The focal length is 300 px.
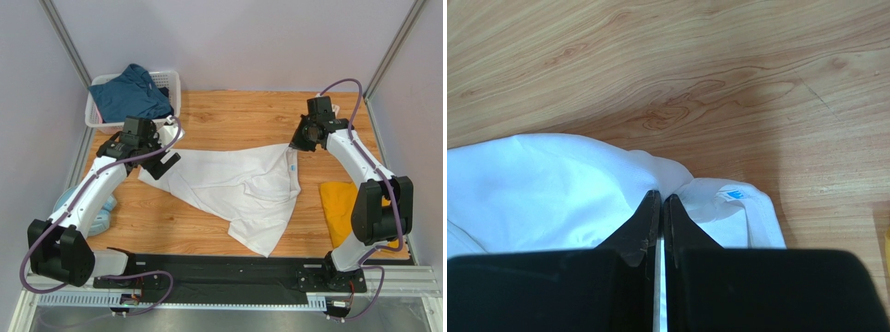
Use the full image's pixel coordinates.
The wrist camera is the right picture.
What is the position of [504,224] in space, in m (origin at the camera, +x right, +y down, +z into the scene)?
(-0.210, 0.076, 0.378)

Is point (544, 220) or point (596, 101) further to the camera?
point (544, 220)

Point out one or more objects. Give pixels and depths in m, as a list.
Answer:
- collar (661, 197): 0.140 m

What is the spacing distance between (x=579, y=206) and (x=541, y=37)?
173 millimetres

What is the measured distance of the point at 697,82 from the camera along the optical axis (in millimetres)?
245

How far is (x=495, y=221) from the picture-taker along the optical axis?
382 mm

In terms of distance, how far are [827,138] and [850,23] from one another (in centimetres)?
7.9

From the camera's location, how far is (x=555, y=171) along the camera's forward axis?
0.317 meters

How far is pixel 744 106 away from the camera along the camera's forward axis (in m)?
0.238

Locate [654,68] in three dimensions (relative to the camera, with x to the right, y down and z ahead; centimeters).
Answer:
(-1.2, -8.3, 25.3)

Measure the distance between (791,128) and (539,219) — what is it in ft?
0.959

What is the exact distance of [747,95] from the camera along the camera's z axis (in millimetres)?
235

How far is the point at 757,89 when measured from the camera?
231 mm

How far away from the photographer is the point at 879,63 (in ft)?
0.654

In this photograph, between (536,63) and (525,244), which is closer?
(536,63)

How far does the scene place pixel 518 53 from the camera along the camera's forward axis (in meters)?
0.295

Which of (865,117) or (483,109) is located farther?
(483,109)
